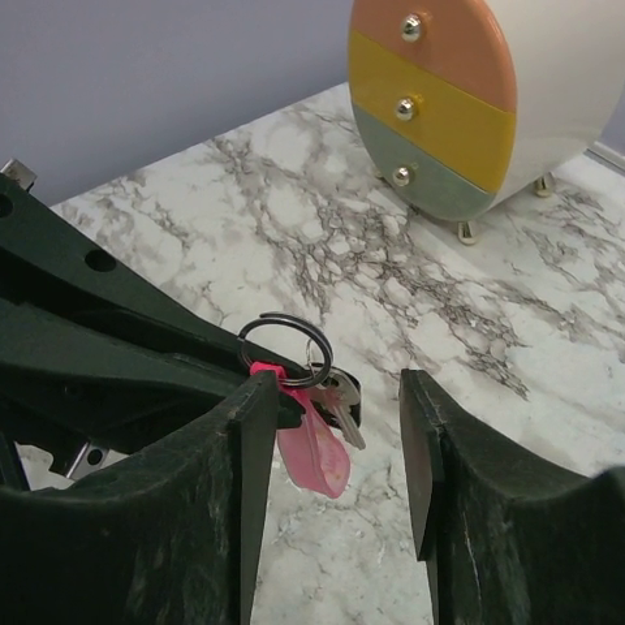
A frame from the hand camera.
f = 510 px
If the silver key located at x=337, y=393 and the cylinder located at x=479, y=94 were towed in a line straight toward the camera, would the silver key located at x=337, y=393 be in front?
Yes

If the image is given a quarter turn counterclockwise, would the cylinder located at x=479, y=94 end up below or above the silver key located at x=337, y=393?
Above

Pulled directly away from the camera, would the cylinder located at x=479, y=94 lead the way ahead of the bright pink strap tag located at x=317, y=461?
Yes

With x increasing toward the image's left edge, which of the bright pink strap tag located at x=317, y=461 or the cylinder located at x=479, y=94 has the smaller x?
The cylinder

